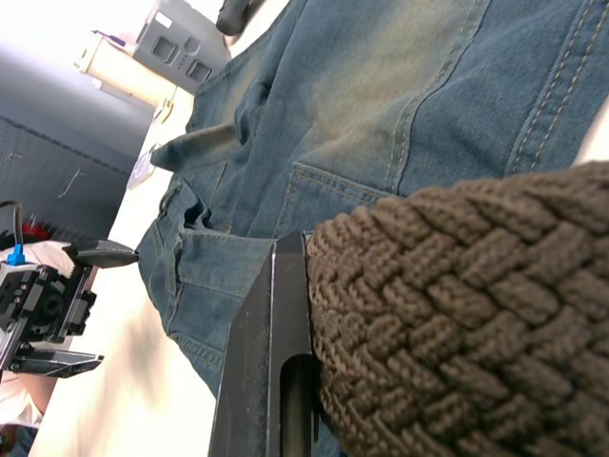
point (x=535, y=181) camera depth (centimetres) = 6.4
point (x=547, y=86) camera depth (centimetres) = 15.5
point (x=77, y=278) depth estimate (centimetres) = 31.2
depth reading for point (x=368, y=71) (centimetres) = 26.4
